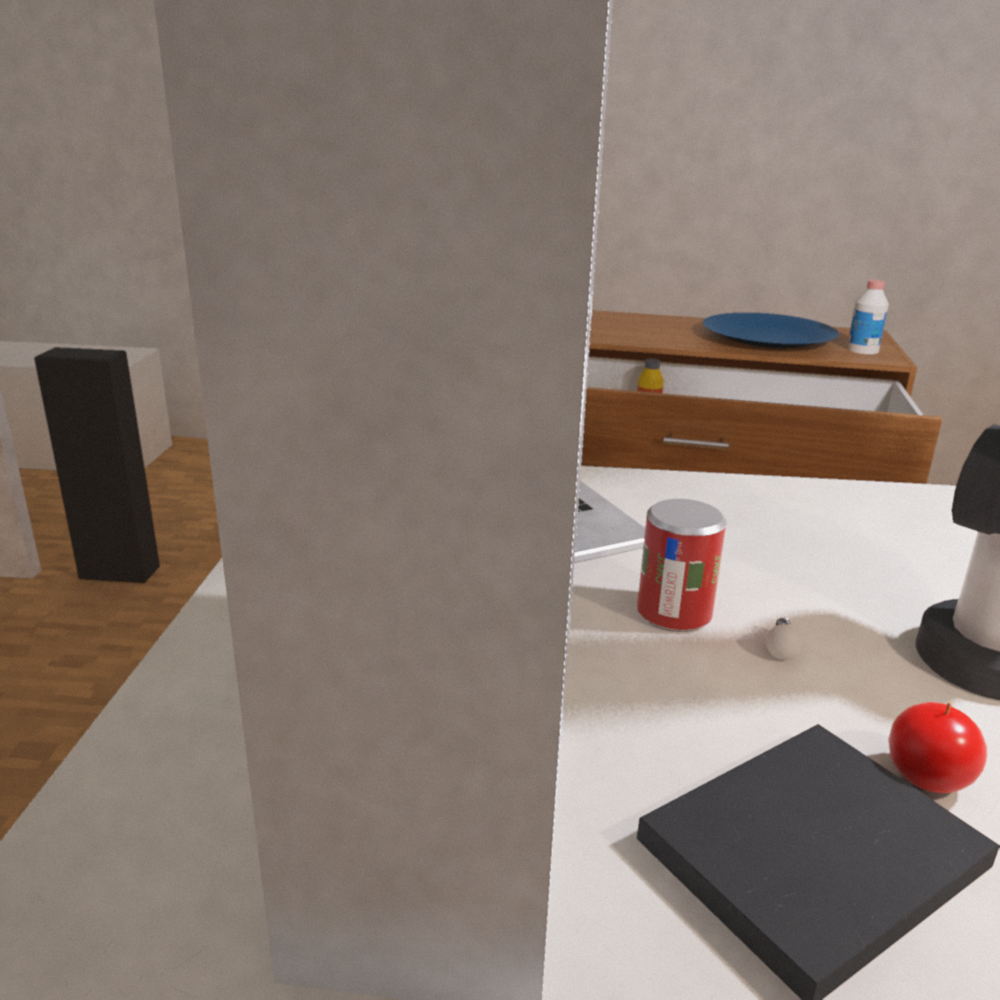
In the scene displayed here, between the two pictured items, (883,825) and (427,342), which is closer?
(427,342)

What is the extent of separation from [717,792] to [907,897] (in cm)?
13.0

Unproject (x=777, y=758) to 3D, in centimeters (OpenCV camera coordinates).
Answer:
(20.5, 19.1, 64.3)

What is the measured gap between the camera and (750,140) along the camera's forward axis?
2.515 metres

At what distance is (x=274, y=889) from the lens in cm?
46.2

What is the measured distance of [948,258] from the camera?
99.80 inches

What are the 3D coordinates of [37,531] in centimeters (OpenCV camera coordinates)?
(-136.2, 9.3, 257.0)

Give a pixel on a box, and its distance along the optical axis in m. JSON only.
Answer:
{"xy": [816, 857], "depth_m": 0.559}

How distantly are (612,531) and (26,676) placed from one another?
154.9 cm

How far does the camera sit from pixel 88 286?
3132 mm

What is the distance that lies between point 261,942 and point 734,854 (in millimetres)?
297

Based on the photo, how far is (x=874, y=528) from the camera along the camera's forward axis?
3.441 ft

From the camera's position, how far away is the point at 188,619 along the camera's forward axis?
32.71 inches

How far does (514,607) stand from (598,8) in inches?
8.87

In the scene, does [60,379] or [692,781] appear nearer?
[692,781]

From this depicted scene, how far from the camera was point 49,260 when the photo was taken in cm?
312.1

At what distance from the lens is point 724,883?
1.766 ft

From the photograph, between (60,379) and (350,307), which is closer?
(350,307)
